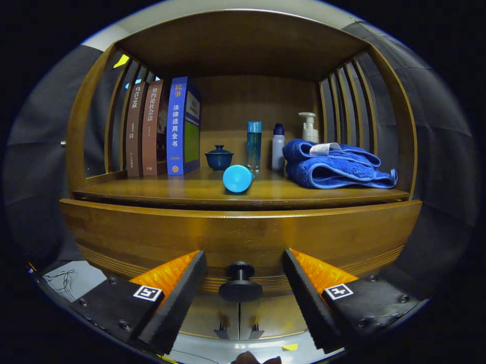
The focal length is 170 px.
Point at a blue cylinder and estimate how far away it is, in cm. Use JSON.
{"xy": [237, 178], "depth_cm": 18.8}
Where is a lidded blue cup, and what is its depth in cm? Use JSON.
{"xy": [219, 157], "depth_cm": 40.8}
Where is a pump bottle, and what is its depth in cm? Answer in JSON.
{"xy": [308, 127], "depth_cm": 40.0}
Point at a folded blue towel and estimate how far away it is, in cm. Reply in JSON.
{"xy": [336, 166], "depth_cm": 20.4}
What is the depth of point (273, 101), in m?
0.466
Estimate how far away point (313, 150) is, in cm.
23.0
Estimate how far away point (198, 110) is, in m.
0.445
